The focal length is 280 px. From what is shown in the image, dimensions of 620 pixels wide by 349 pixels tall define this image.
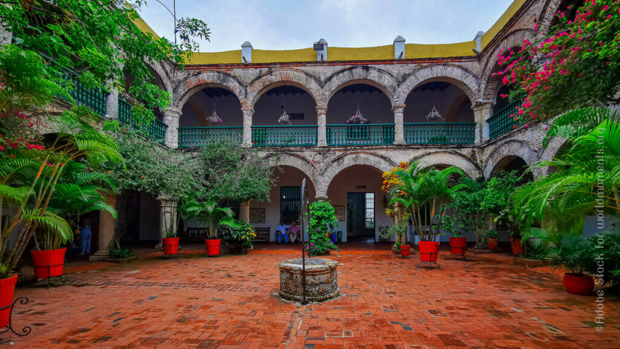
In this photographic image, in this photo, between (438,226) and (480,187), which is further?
(480,187)

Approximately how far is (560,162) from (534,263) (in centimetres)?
481

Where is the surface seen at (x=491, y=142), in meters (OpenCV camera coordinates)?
(6.11, -1.07, 9.54)

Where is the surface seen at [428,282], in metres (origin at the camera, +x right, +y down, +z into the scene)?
(2.31, 2.10, 5.52)

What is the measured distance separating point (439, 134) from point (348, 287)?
757 centimetres

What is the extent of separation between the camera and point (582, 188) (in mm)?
3396

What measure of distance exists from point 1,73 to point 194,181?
537cm

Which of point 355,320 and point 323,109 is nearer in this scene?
point 355,320

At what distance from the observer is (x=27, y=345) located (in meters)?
2.96

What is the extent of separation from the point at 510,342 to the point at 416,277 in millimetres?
2964

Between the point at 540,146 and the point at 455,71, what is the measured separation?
4.44 metres

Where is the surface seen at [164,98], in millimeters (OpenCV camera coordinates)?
(-3090, -1613, 6031)

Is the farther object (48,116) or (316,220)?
(316,220)

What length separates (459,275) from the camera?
20.2ft

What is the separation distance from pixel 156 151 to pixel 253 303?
545 centimetres

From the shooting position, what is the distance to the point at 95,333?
3.24m

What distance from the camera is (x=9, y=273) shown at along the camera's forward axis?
335cm

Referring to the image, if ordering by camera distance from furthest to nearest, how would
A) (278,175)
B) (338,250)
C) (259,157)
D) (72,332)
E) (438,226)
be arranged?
(278,175) > (259,157) > (338,250) > (438,226) > (72,332)

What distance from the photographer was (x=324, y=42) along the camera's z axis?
11.5 meters

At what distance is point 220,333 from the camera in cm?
328

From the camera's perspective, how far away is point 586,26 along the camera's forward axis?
3.87m

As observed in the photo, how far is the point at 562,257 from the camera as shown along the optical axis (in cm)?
462

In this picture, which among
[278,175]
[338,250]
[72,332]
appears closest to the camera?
[72,332]
